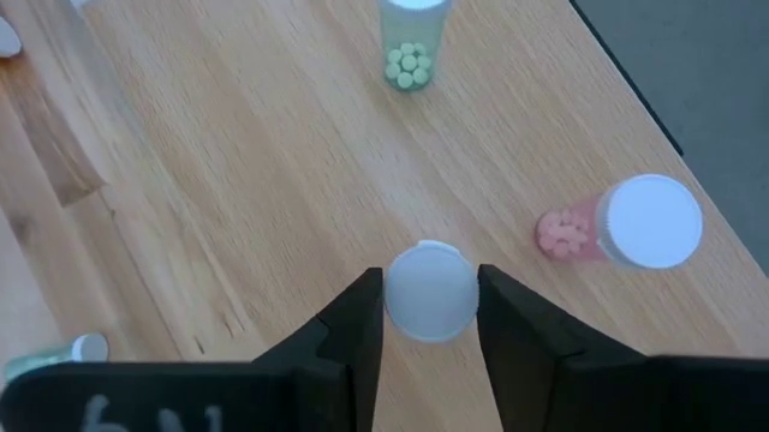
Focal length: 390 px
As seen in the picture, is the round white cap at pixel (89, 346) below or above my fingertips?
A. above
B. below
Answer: B
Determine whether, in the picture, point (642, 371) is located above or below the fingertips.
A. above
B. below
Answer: B
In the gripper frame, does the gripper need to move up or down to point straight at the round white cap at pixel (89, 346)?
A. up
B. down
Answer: B
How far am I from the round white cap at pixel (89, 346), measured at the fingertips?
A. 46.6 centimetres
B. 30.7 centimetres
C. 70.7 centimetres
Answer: B
